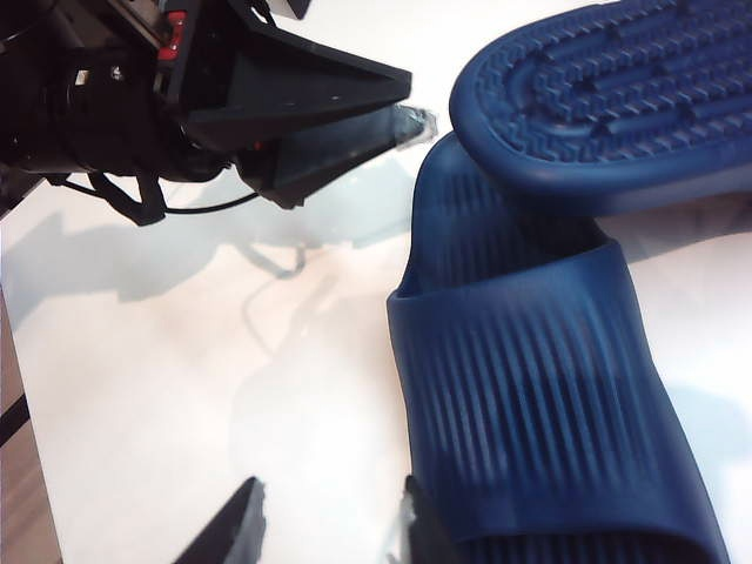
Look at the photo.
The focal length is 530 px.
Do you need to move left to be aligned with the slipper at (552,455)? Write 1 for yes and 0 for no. 0
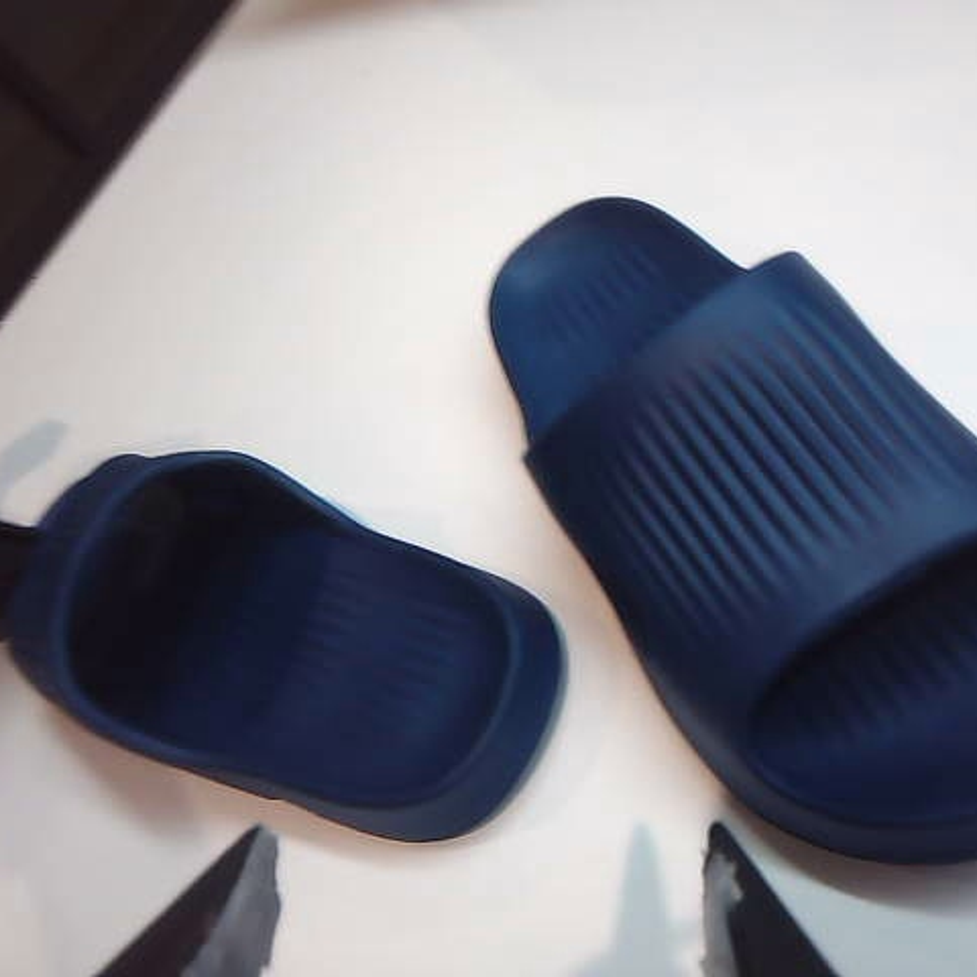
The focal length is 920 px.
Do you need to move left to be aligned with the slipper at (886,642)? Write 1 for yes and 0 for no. 0
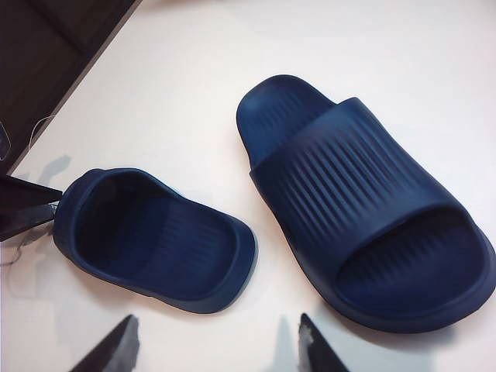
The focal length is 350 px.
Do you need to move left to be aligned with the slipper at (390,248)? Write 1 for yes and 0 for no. 0
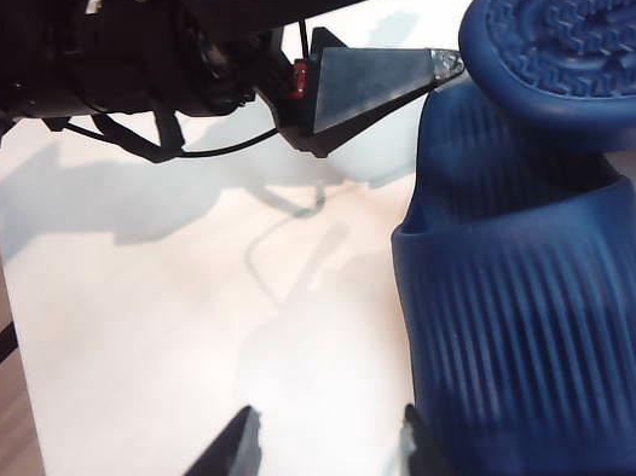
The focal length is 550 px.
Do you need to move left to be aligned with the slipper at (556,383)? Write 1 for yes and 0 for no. 0
